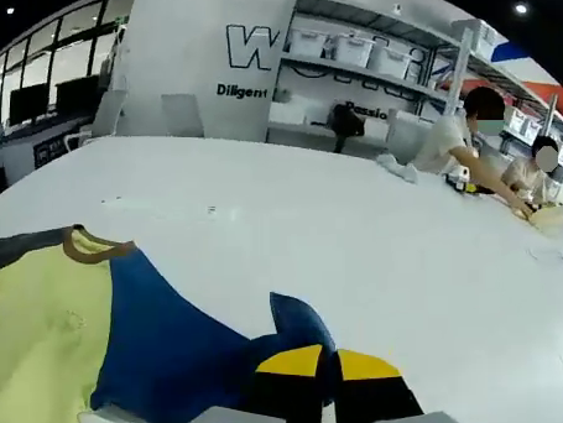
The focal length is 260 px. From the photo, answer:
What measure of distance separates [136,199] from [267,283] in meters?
0.317

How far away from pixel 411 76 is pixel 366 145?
111.0 centimetres

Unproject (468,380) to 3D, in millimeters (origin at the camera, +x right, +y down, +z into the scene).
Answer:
(173, 163, 163)

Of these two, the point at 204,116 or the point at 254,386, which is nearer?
the point at 254,386

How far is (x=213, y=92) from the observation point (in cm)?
235.2

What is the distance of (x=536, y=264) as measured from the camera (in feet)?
1.226

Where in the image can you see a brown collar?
(98, 246)

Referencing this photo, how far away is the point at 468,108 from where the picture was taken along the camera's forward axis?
107.7 centimetres

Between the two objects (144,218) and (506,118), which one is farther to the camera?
(506,118)

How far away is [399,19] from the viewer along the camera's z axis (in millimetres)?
1518

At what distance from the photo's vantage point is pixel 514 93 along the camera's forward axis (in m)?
1.999

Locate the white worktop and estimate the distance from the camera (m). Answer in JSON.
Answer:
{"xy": [408, 254], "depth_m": 0.371}

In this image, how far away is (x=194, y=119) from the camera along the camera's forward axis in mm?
1922

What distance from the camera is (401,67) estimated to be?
174.5cm

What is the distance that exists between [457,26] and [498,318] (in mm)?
3050

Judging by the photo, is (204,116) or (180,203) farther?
(204,116)

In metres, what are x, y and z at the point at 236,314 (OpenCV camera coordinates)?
(-0.046, 0.099, 0.238)

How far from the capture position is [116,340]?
18.3 centimetres

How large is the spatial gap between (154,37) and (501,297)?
2.922 m
